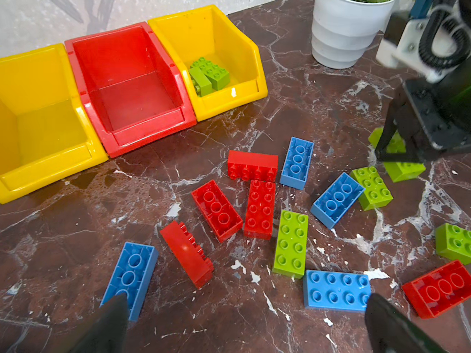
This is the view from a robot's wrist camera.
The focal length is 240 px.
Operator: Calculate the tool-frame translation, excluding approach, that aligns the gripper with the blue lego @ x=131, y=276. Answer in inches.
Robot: Aligning the claw with the blue lego @ x=131, y=276 in the gripper's own frame takes 4.6 inches left and 4.4 inches down.
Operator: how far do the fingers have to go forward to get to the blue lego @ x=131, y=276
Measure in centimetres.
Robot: Close to 11.0 centimetres.
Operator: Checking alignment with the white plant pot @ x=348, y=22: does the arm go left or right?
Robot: It's right for the white plant pot @ x=348, y=22.
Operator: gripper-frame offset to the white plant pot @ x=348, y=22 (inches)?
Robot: You'd move 6.5 inches right, 4.5 inches up and 14.9 inches forward.
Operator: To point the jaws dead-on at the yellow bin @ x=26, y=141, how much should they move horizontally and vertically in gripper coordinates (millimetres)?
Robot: Aligning the claw with the yellow bin @ x=26, y=141 in the tool frame takes 313 millimetres left and 31 millimetres down.
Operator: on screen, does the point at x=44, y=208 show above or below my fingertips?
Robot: The point at x=44, y=208 appears above the fingertips in the picture.
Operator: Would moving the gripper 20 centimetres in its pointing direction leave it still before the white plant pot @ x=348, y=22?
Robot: yes
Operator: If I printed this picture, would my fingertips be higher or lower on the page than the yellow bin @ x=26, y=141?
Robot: In the picture, the fingertips appear lower than the yellow bin @ x=26, y=141.
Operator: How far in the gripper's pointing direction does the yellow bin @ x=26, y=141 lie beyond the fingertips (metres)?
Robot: 0.263 metres.
